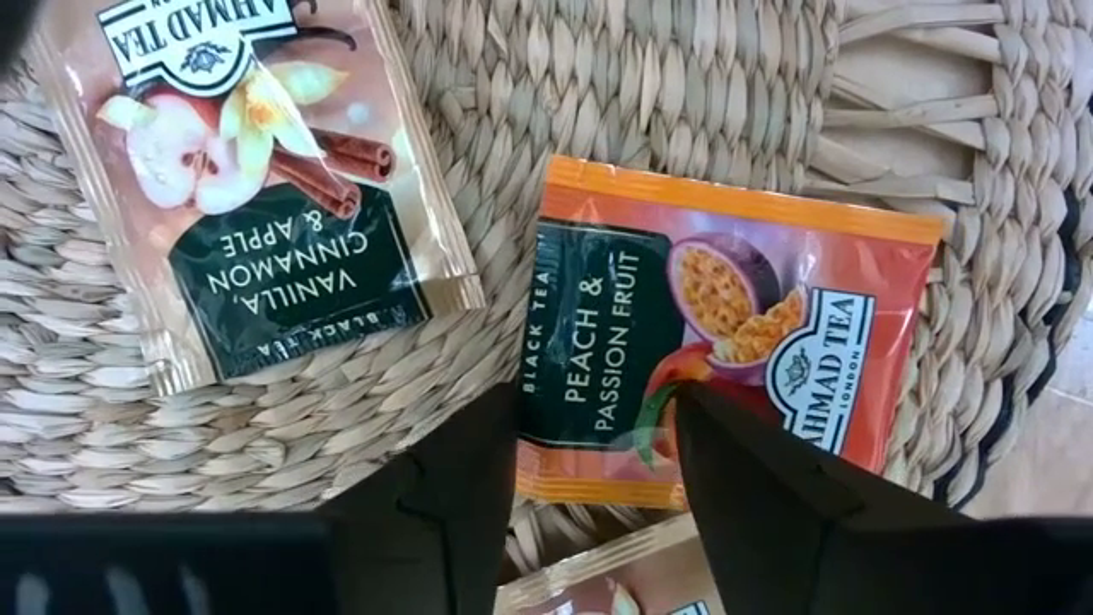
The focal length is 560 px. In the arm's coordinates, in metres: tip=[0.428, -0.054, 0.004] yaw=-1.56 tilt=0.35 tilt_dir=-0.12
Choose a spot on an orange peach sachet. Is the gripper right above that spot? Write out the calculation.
Orange peach sachet: pixel (726, 349)
Spot straight below the gripper: (600, 409)
Gap right in the image ≈ 0.023 m
Gap up in the image ≈ 0.012 m
Image right, in the arm's axes = (cos(yaw), sin(yaw)) = (cos(-1.56), sin(-1.56)) = (0.011, -1.000)
Image up, in the arm's axes = (-sin(yaw), cos(yaw)) = (1.000, 0.011)
Move = gap right · image right + gap up · image up = 0.023 · (0.011, -1.000) + 0.012 · (1.000, 0.011) = (0.012, -0.023) m
Target = tip + move = (0.428, -0.054) + (0.012, -0.023) = (0.440, -0.077) m
Distance to move = √(0.012² + (-0.023)²) = 0.026 m
Lined up (within 0.02 m)? 0.026 ≥ 0.02, so no
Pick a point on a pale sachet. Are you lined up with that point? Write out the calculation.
Pale sachet: pixel (258, 178)
Spot straight below the gripper: (600, 409)
Gap right in the image ≈ -0.062 m
Gap up in the image ≈ 0.043 m
Image right, in the arm's axes = (cos(yaw), sin(yaw)) = (cos(-1.56), sin(-1.56)) = (0.011, -1.000)
Image up, in the arm's axes = (-sin(yaw), cos(yaw)) = (1.000, 0.011)
Move = gap right · image right + gap up · image up = -0.062 · (0.011, -1.000) + 0.043 · (1.000, 0.011) = (0.042, 0.062) m
Target = tip + move = (0.428, -0.054) + (0.042, 0.062) = (0.470, 0.008) m
Distance to move = √(0.042² + 0.062²) = 0.075 m
Lined up (within 0.02 m)? 0.075 ≥ 0.02, so no
